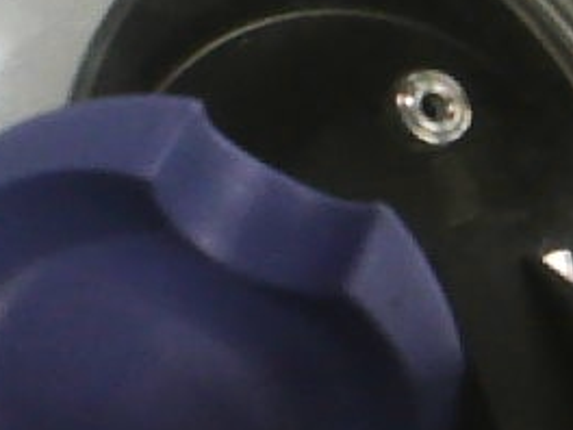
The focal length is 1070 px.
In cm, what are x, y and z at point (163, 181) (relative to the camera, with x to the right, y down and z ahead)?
(-1.0, -0.3, 8.9)

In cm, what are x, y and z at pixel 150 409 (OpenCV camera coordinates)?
(-1.2, 1.7, 9.5)

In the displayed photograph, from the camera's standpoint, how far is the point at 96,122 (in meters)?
0.09

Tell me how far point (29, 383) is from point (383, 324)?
3.1 centimetres

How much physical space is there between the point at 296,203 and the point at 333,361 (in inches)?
0.54

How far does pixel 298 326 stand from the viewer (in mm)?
94

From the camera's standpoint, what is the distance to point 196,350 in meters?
0.10

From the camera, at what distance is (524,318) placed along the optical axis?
10.4 cm

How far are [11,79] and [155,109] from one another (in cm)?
22.2

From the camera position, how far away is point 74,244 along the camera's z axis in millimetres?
93

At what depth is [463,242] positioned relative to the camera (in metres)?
0.23

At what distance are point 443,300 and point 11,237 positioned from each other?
0.04 metres

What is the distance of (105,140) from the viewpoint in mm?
91

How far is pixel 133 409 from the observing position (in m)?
0.10

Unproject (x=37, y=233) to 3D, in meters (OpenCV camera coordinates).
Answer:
(-0.021, 0.002, 0.092)

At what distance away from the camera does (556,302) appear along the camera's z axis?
0.339 feet
